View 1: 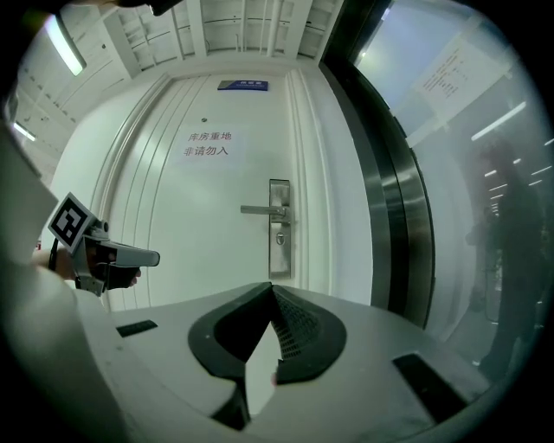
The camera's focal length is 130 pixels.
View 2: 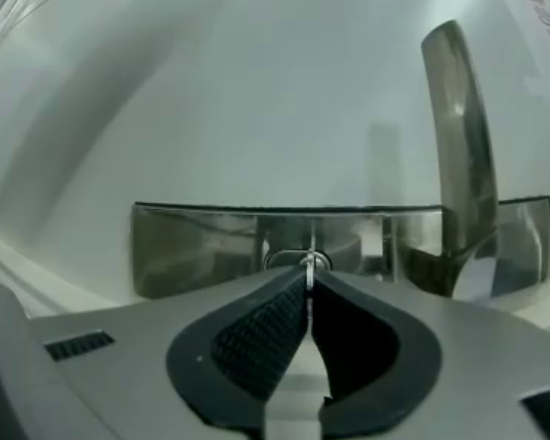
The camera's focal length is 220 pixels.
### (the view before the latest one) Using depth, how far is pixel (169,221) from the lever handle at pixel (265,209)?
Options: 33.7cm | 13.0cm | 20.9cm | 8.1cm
33.7cm

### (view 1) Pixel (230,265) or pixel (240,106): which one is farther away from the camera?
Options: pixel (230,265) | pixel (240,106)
pixel (240,106)

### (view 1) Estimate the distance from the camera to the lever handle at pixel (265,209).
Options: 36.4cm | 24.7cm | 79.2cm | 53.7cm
36.4cm

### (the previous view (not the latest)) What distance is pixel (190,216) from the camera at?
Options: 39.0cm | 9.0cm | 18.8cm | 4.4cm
39.0cm

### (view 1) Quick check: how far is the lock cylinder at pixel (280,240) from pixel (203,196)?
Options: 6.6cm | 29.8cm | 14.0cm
29.8cm

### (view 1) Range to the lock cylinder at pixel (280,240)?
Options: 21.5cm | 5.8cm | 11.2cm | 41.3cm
41.3cm

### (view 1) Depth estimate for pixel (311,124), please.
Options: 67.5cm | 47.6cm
47.6cm

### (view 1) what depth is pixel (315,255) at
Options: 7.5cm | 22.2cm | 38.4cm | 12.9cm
38.4cm

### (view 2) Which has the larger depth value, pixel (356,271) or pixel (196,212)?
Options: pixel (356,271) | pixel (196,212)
pixel (196,212)

